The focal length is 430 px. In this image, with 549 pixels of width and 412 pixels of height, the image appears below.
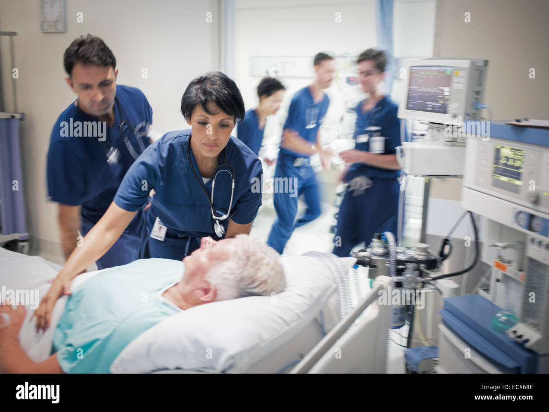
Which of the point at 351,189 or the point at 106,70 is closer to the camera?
the point at 106,70

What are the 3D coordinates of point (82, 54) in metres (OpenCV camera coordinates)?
(-0.74, -0.58, 1.65)

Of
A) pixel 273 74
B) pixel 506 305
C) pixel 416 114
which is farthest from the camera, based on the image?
pixel 273 74

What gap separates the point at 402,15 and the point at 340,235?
1223 mm

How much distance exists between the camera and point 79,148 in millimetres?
1684

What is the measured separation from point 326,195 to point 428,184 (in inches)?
26.1

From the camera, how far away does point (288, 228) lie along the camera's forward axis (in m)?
2.51

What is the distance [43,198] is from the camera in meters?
1.84

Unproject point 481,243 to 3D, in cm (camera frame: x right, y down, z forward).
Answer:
(108, 19, 225)

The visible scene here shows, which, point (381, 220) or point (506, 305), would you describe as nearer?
point (506, 305)

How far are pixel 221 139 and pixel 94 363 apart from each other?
800 millimetres

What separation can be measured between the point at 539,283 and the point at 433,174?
0.71 m

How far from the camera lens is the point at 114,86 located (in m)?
1.73

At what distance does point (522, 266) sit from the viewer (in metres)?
1.36

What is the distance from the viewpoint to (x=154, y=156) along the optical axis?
1.56m

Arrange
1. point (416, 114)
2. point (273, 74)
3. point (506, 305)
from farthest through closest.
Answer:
point (273, 74), point (416, 114), point (506, 305)

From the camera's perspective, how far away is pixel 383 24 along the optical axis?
2.25 metres

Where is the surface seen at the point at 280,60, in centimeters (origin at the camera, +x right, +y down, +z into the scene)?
(4, -81, 238)

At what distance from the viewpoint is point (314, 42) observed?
2.33 meters

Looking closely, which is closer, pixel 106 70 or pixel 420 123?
pixel 106 70

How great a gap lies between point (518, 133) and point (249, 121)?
1.32m

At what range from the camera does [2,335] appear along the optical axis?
1.26 m

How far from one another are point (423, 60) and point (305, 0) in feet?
2.50
